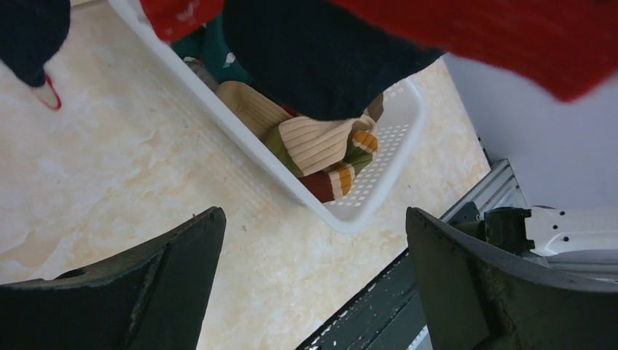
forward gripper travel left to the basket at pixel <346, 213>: 12.5 centimeters
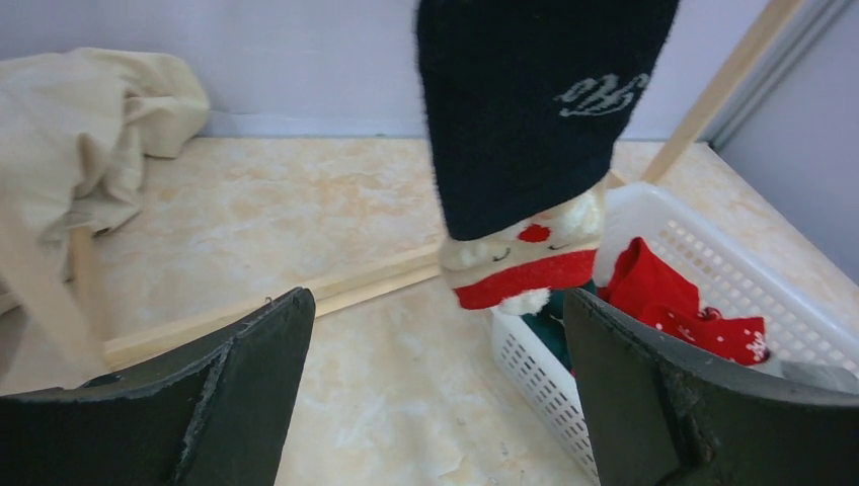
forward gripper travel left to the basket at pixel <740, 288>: 14.7 centimeters
